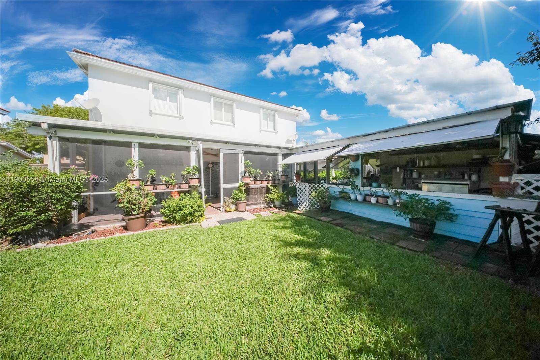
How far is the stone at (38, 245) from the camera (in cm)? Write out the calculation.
Endpoints: (29, 246), (47, 245)
Actual span ≈ 30.8 cm
Span in pixels = √((47 − 29)² + (246 − 245)²) = 18 px
Focal length ≈ 150 px
Depth = focal length × actual span / span in pixels = 150 × 30.8 / 18 = 256.7 cm
